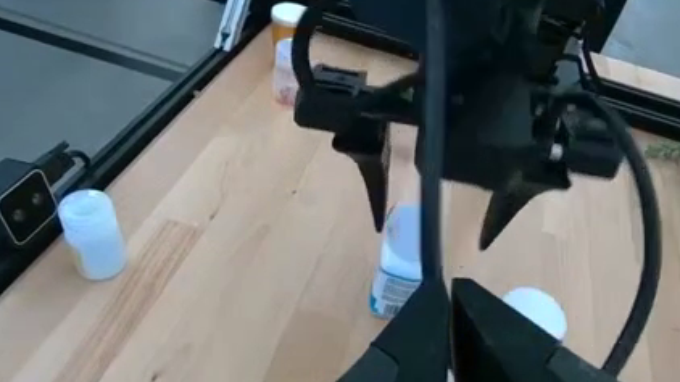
how much deeper in the frame is the spot at x=13, y=33 than the spot at x=305, y=224
(Unit: mm) Answer: Around 1884 mm
How much farther away does the spot at x=44, y=49 sit than the spot at x=392, y=161? (Unit: mm) Answer: Around 1738 mm
Camera-to-spot at x=648, y=97 range? (Unit: mm) Answer: Around 671 mm
how far the spot at x=635, y=108 from the spot at x=44, y=49
(Unit: mm) Answer: Around 2310 mm
Please identify which of the spot at x=635, y=108 and the spot at x=561, y=278 is nearest the camera. Answer: The spot at x=561, y=278
I need the actual distance from the spot at x=392, y=161 to the spot at x=648, y=97, not the on-screen one. (Unit: mm) Answer: Around 403 mm
